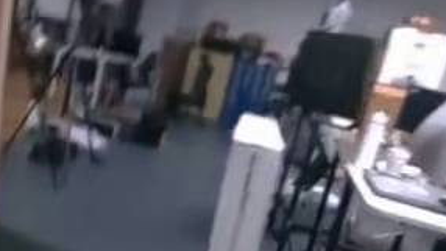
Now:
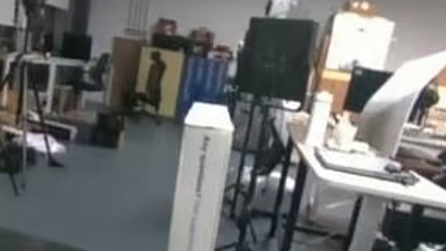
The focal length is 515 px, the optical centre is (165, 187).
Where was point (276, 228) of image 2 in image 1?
[315, 244]
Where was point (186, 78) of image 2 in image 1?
[233, 82]
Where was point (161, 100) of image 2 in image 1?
[206, 102]
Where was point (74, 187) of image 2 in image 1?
[113, 185]
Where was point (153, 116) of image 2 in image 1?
[197, 117]
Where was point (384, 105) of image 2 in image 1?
[440, 129]
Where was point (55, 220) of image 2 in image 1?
[92, 217]
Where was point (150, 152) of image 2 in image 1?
[191, 154]
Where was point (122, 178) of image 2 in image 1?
[161, 180]
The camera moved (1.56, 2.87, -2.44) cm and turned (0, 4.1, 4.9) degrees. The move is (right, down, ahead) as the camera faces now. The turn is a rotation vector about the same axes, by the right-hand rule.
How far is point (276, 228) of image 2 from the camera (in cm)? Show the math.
Same point in image 1: (315, 244)
Lens distortion: small
Corrected for the turn = (315, 244) rotated by (0, -4.1, -4.9) degrees = (280, 232)
Shift in x = 280 - 276 = 4 px, too small to triangulate
Estimated depth ≈ 333.0 cm
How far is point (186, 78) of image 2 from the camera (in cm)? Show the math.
Same point in image 1: (233, 82)
Lens distortion: small
Corrected for the turn = (233, 82) rotated by (0, -4.1, -4.9) degrees = (187, 79)
Shift in x = 187 - 186 = 1 px, too small to triangulate
Estimated depth ≈ 709.1 cm
